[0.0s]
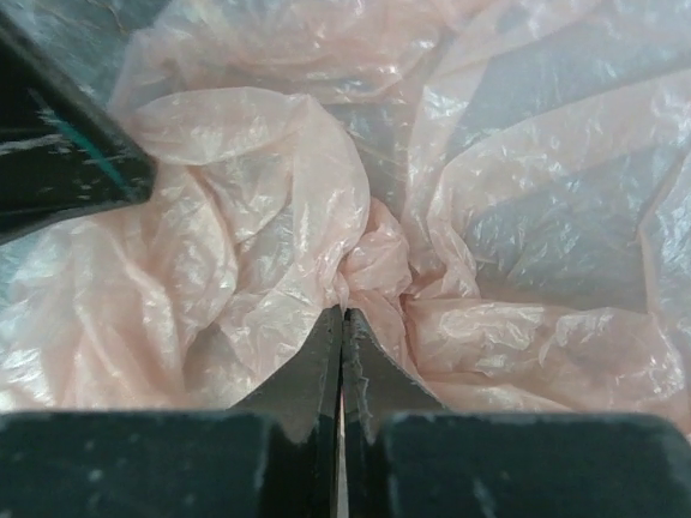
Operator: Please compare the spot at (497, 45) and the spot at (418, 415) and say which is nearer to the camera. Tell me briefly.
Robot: The spot at (418, 415).
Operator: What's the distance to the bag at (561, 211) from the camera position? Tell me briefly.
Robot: Roughly 186 millimetres from the viewpoint.
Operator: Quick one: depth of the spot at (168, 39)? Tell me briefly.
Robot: It's about 178 millimetres away.
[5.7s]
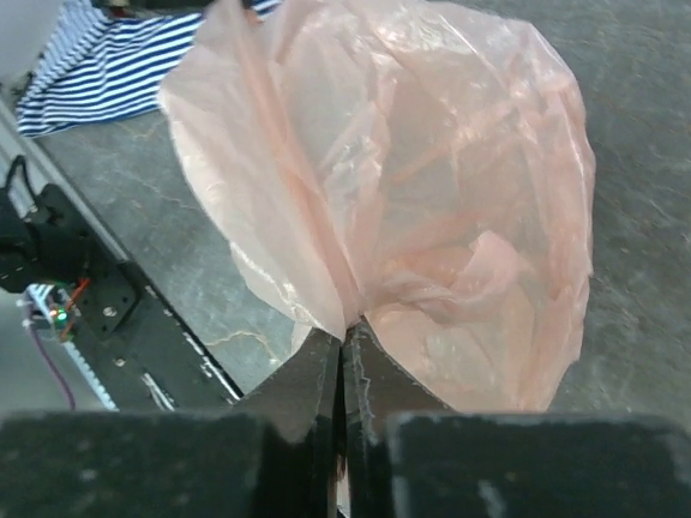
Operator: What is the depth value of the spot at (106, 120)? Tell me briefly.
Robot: 576 millimetres from the camera.
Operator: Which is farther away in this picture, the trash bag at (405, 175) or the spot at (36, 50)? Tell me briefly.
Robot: The spot at (36, 50) is farther.
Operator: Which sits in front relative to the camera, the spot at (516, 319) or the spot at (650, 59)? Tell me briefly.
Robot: Pretty sure it's the spot at (516, 319).
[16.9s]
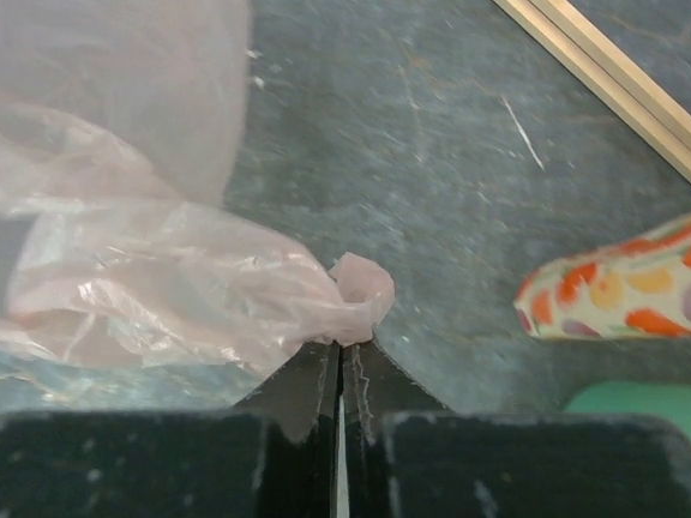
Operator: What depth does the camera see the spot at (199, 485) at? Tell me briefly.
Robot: It's 30 millimetres away.
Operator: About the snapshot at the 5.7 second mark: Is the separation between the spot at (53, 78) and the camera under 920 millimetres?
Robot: yes
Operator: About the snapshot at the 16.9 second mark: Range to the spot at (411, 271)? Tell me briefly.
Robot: 408 millimetres or so.
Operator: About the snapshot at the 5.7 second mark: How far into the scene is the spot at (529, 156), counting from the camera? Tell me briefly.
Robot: That's 198 millimetres.
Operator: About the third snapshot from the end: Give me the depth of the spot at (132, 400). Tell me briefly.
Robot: I'd say 162 millimetres.
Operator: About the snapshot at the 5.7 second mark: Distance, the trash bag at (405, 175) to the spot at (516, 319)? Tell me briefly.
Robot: Around 69 millimetres.
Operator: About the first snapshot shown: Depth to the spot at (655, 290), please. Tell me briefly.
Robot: It's 189 millimetres away.
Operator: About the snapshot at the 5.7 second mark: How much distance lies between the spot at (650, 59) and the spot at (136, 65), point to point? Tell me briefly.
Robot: Estimated: 486 millimetres.
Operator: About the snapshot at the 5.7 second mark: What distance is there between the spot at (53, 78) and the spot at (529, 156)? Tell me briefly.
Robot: Around 614 millimetres.
